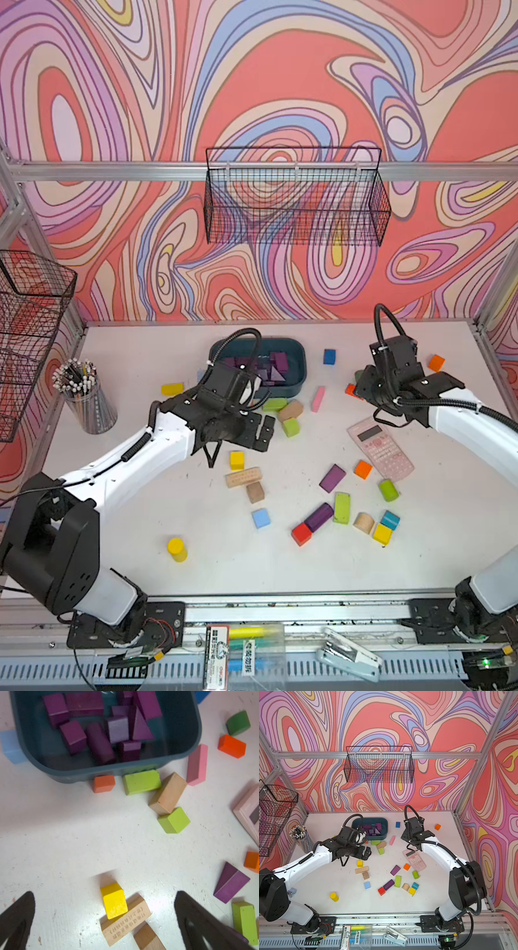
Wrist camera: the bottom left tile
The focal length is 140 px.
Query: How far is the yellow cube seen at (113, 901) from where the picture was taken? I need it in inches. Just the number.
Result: 7.6
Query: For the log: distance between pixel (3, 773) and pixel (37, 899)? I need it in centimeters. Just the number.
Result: 17.7
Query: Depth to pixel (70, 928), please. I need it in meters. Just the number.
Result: 0.198
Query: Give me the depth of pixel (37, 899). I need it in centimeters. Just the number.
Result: 18.6
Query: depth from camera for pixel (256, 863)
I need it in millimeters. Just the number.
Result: 298
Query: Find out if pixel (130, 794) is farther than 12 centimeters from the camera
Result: Yes
